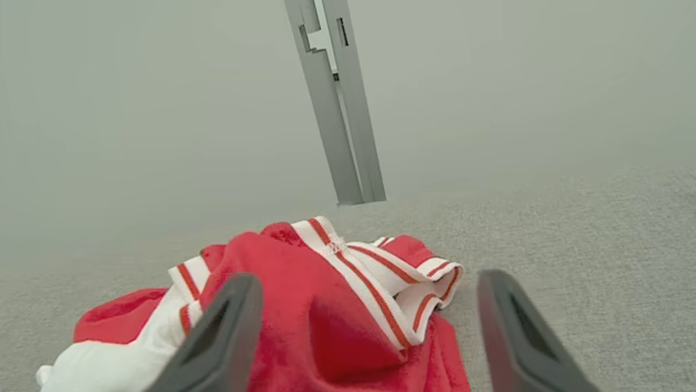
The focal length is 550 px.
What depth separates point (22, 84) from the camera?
2.804ft

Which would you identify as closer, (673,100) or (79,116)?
(673,100)

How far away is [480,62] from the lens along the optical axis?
73.2cm

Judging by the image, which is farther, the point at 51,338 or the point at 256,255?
the point at 51,338

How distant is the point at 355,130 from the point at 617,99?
13.67 inches

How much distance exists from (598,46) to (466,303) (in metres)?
0.52

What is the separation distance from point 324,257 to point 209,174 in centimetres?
66.7

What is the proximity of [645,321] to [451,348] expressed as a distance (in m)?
0.10

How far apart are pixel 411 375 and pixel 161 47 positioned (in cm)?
69.4

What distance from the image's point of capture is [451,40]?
0.73 meters

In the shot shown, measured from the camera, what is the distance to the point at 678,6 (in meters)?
0.67

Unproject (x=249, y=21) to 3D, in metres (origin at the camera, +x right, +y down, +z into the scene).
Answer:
(-0.132, -0.232, 0.764)

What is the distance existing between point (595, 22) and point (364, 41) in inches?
11.26

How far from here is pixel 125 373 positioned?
0.22 m

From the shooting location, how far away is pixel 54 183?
0.92 meters

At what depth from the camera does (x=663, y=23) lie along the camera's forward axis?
2.227 ft

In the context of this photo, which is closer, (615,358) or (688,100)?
(615,358)

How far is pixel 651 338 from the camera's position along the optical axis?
0.27 m

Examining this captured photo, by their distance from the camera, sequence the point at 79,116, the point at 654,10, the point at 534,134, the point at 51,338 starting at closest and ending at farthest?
1. the point at 51,338
2. the point at 654,10
3. the point at 534,134
4. the point at 79,116

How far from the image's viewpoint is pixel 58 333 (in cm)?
39.8

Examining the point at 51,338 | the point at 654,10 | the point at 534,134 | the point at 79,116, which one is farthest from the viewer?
the point at 79,116

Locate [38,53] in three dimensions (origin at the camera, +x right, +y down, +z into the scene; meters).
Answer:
(-0.457, -0.209, 0.830)

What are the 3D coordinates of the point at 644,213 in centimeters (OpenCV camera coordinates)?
(20.5, 1.3, 37.8)
